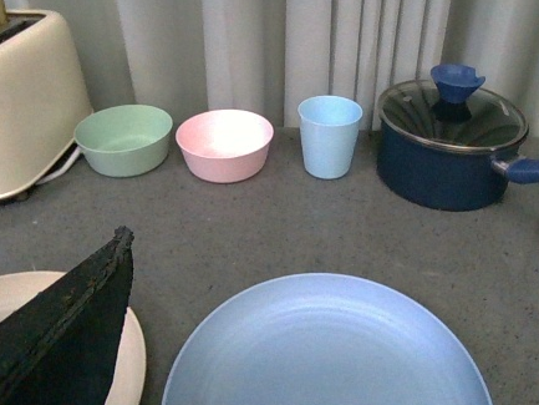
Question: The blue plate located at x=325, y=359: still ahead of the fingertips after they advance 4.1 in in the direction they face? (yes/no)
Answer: Yes

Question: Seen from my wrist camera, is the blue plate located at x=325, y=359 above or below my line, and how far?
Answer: Down: 10.6 in

